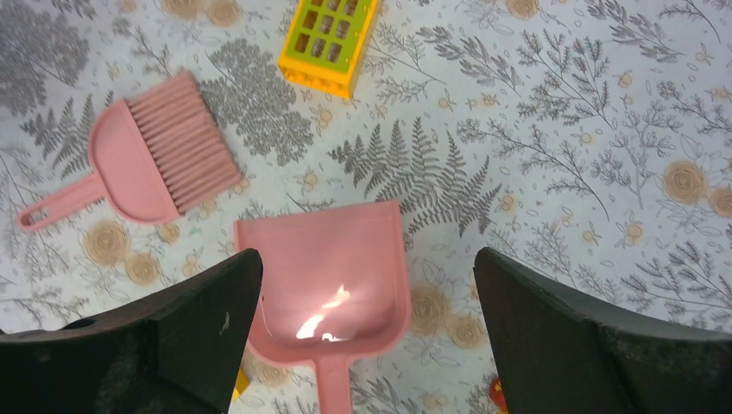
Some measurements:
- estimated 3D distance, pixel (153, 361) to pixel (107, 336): 15 mm
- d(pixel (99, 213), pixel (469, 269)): 337 mm
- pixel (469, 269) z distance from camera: 331 mm
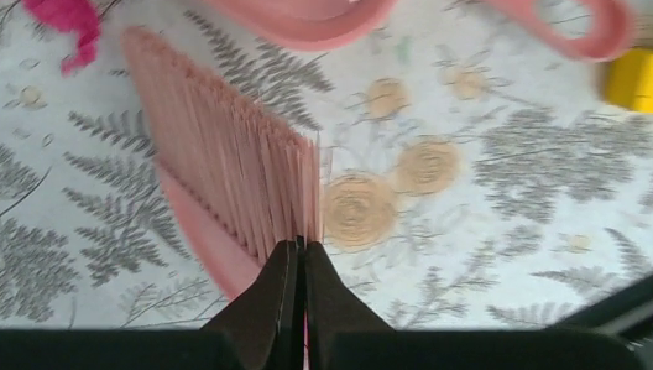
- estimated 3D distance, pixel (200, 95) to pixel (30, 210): 123 mm
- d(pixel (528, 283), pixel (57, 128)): 247 mm
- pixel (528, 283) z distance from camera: 282 mm
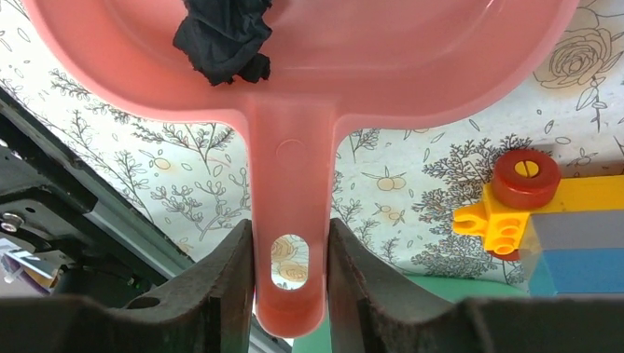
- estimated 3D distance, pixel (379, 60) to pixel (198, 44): 61 mm
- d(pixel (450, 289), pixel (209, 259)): 229 mm
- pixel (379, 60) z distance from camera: 140 mm
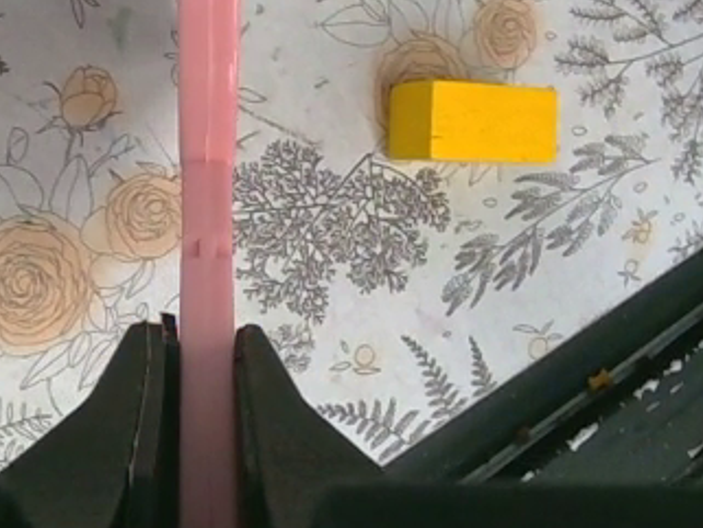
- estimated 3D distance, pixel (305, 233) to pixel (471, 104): 67 mm
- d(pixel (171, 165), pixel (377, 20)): 88 mm
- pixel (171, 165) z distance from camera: 285 mm
